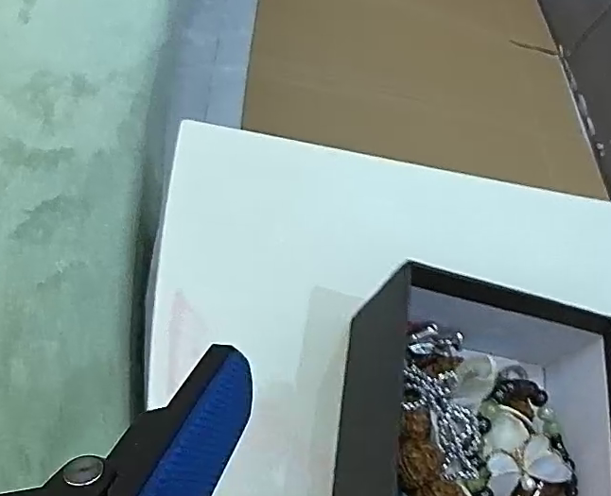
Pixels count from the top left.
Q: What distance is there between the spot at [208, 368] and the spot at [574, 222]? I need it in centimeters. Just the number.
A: 26.5
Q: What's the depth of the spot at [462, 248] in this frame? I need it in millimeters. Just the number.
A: 277
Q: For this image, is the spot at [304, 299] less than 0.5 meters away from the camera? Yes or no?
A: Yes
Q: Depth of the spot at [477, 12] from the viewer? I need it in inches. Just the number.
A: 44.3
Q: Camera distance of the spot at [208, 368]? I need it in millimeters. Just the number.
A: 107
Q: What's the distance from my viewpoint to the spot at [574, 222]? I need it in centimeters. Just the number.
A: 30.6
